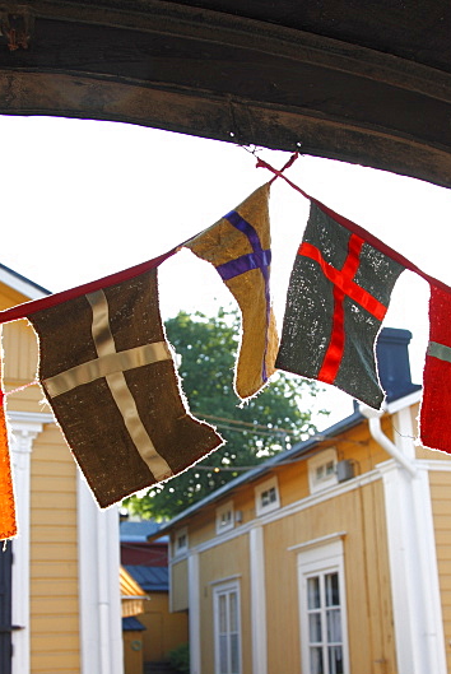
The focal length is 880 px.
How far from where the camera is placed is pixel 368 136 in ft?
7.63

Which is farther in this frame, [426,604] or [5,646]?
[426,604]

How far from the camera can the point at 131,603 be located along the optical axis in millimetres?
19963

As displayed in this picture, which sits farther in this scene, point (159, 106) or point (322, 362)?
point (322, 362)

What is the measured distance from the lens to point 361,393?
3119 millimetres

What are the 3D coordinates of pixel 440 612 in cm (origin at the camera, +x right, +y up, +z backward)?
(237, -303, -943)

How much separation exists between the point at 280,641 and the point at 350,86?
11.4m

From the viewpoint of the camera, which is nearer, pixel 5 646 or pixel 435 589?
pixel 5 646

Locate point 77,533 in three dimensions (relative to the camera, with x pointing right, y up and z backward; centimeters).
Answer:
(-139, -184, -813)

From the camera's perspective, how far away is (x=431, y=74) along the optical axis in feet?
7.01

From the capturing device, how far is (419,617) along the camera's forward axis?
9.31m

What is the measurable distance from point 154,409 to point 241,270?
0.58 metres

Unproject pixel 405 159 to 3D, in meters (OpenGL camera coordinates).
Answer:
(0.48, 0.47, -2.39)

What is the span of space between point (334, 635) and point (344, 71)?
33.0ft

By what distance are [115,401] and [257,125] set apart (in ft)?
3.29

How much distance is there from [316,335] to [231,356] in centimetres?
2482

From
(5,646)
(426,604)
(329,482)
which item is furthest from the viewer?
(329,482)

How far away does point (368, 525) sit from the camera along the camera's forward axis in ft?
34.1

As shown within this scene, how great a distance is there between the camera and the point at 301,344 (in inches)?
118

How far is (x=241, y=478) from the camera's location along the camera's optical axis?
540 inches

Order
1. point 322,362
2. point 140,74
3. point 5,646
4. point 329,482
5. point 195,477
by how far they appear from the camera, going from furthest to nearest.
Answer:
point 195,477 > point 329,482 > point 5,646 > point 322,362 > point 140,74

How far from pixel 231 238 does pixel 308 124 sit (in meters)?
0.72

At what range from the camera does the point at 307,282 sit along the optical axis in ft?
10.0
